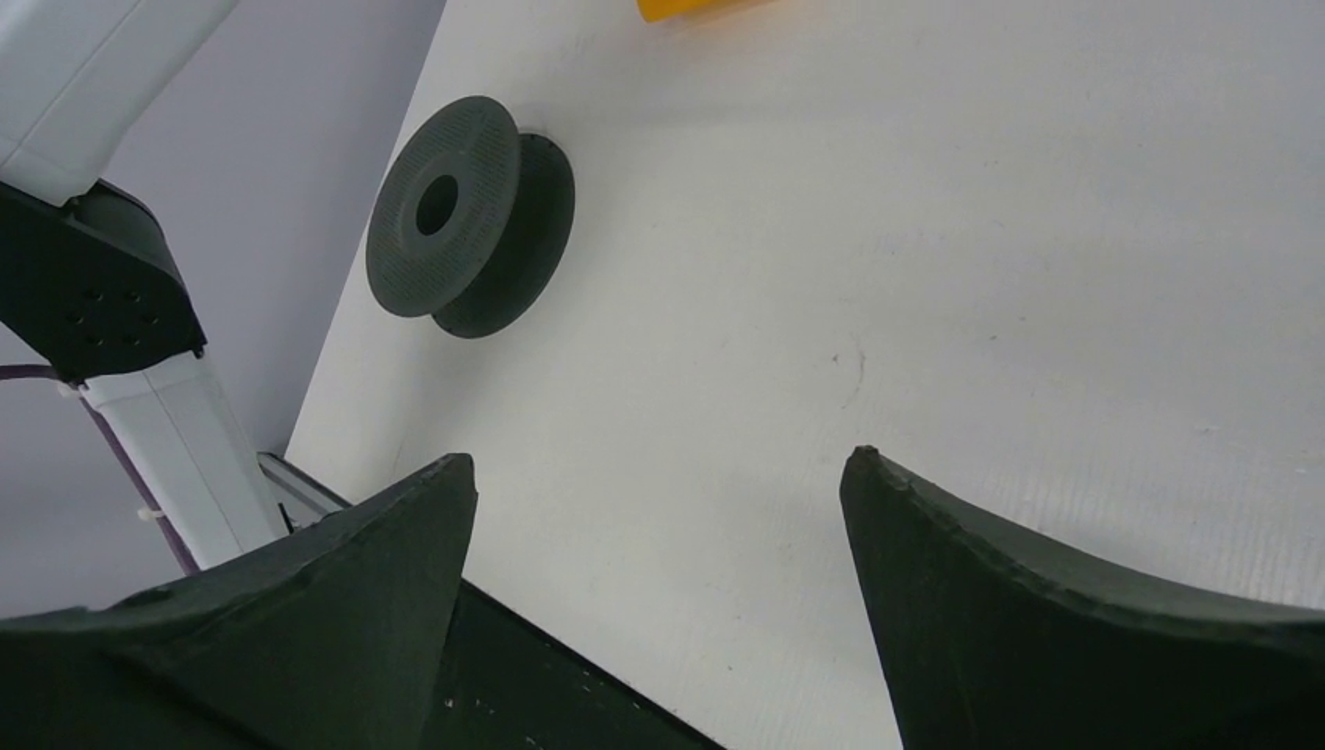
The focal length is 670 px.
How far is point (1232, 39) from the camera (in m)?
0.32
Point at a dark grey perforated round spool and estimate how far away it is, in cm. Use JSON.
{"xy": [430, 250], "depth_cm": 55.5}
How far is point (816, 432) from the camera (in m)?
0.39
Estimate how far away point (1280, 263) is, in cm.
28.8
